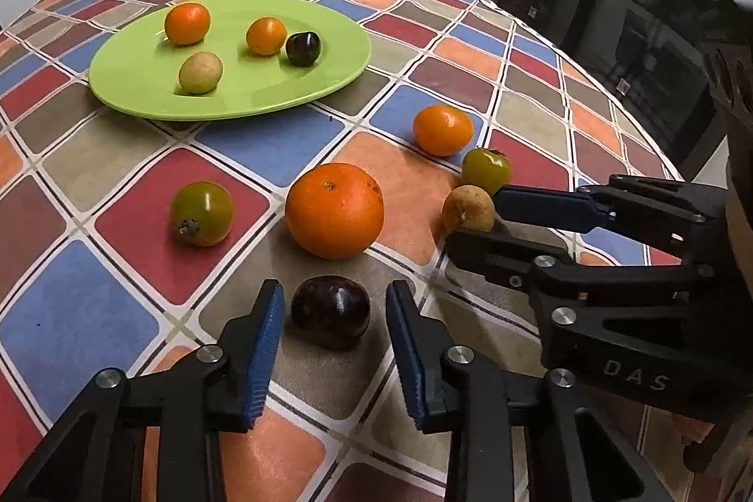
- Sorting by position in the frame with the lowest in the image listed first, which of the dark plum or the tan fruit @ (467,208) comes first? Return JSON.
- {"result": "the dark plum"}
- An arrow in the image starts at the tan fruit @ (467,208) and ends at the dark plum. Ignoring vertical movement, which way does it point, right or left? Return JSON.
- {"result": "left"}
